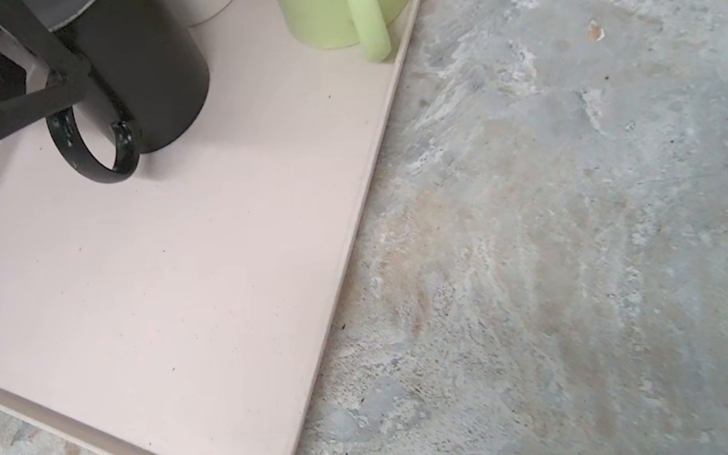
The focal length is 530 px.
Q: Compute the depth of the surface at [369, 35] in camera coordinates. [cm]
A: 27.7
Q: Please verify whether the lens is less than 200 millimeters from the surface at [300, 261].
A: no
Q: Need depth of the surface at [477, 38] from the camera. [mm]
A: 314
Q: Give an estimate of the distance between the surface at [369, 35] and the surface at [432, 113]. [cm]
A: 5.2
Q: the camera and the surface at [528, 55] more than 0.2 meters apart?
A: yes
